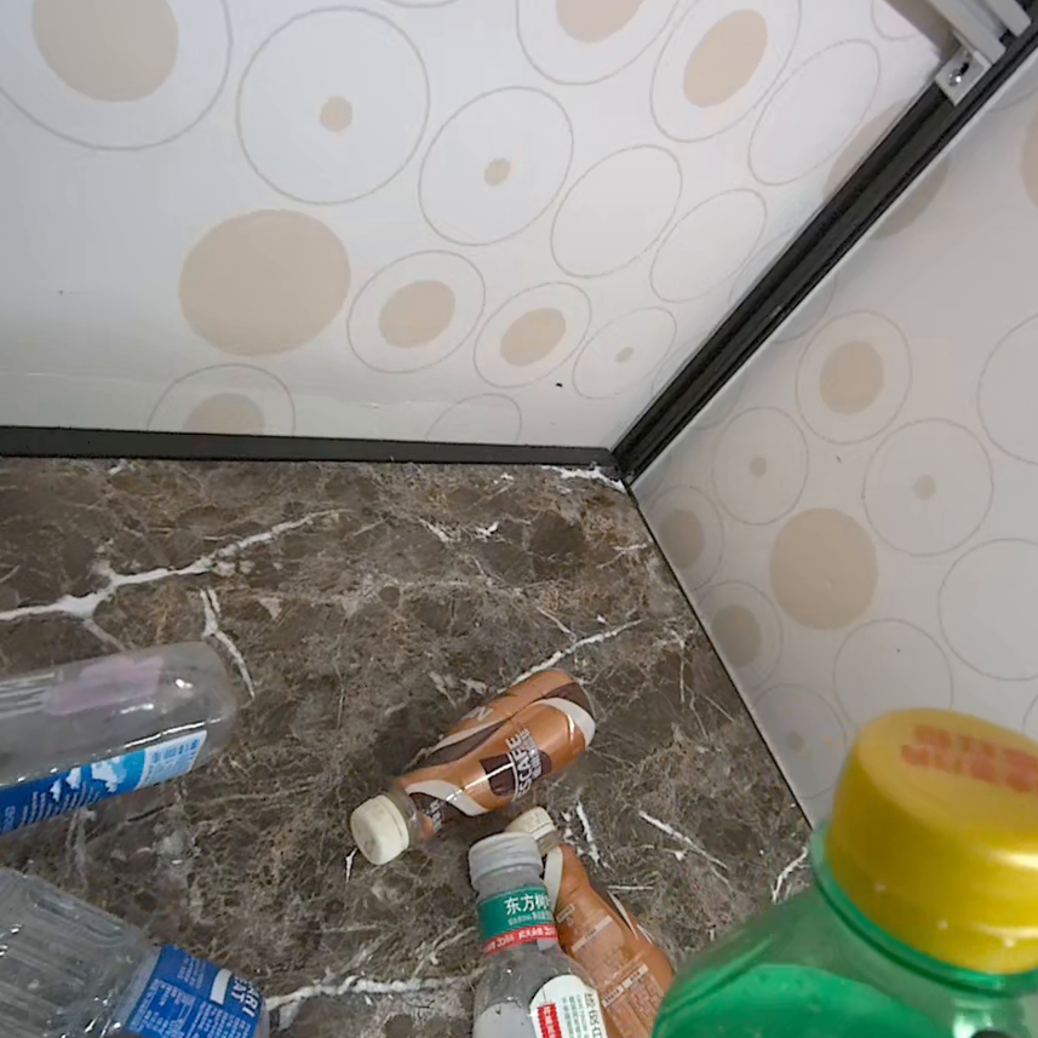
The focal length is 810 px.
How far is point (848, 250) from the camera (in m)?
0.687
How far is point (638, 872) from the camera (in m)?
0.562
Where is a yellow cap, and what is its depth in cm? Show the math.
Pixel: (968, 838)
Edge pixels: (919, 950), (1007, 730)
Span in pixels = √((1007 − 919)² + (950 − 730)²) = 237 px
Actual span ≈ 2.8 cm
Distance from the camera = focal length × actual span ÷ span in pixels = 810 × 2.8 ÷ 237 = 9.6 cm
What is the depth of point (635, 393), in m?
0.794
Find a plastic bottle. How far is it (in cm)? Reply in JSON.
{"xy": [7, 752], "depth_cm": 33.3}
